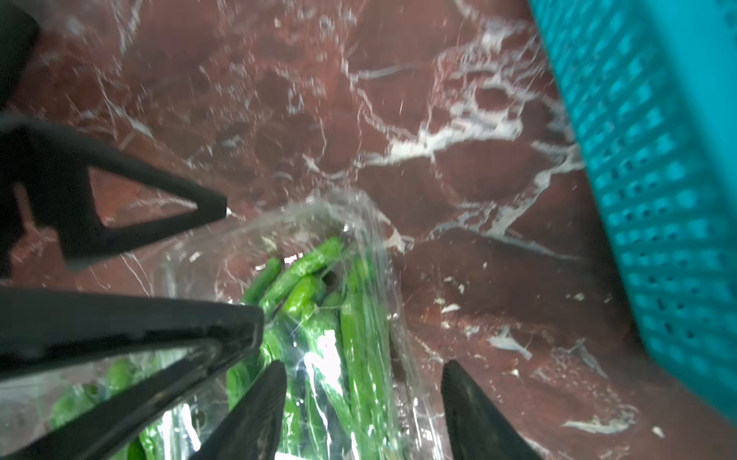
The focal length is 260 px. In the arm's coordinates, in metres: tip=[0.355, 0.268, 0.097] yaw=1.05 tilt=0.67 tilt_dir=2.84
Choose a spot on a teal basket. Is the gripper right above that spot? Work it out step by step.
Teal basket: pixel (643, 58)
Going straight down, the gripper lands at: (384, 329)
Gap right in the image ~ 0.109 m
Gap up in the image ~ 0.112 m
Image right, in the arm's axes = (cos(yaw), sin(yaw)) = (cos(1.05), sin(1.05)) = (0.498, 0.867)
Image up, in the arm's axes = (-sin(yaw), cos(yaw)) = (-0.867, 0.498)
Move = gap right * image right + gap up * image up = 0.109 * (0.498, 0.867) + 0.112 * (-0.867, 0.498) = (-0.043, 0.150) m
New position = tip + move = (0.355, 0.268) + (-0.043, 0.150) = (0.312, 0.418) m
Length of the move = sqrt((-0.043)**2 + 0.150**2) = 0.156 m
Lined up (within 0.02 m)? 0.156 >= 0.02, so no
